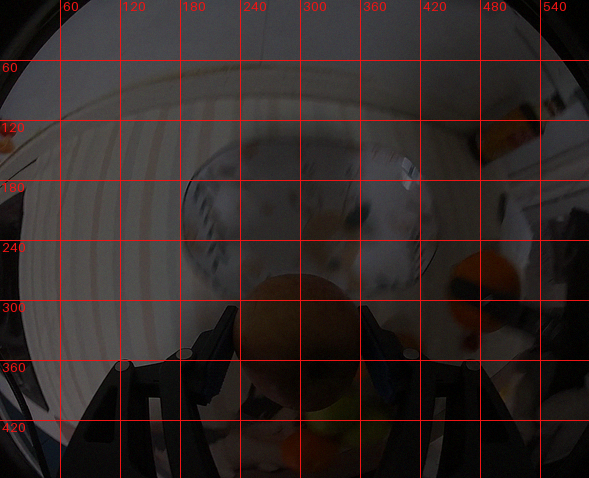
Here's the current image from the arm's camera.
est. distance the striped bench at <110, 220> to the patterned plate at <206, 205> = 14.6 centimetres
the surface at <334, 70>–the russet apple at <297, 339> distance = 30.0 centimetres
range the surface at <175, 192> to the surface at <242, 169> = 8.5 centimetres
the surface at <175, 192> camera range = 23.4 centimetres
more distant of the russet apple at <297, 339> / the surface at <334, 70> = the surface at <334, 70>
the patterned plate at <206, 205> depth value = 22.0 centimetres
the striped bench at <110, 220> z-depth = 21.6 centimetres
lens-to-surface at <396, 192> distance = 26.2 centimetres
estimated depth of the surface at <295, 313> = 8.1 centimetres
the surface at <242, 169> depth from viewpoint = 23.3 centimetres
